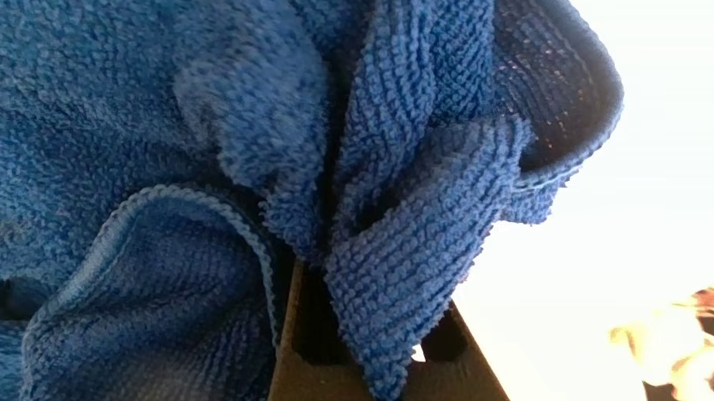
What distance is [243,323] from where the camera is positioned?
124 millimetres

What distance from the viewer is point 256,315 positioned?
0.126m

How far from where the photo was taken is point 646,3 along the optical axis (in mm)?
223

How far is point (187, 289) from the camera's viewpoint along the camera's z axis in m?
0.125

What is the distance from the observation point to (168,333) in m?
0.119

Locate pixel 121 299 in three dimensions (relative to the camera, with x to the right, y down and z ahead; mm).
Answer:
(-59, 25, 120)

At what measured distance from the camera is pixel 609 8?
215 millimetres

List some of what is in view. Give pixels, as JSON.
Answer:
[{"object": "towel", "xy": [148, 178]}]

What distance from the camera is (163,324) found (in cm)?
11.9

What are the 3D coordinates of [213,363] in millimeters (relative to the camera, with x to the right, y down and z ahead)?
(-35, 40, 118)

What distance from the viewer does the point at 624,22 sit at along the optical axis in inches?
8.75
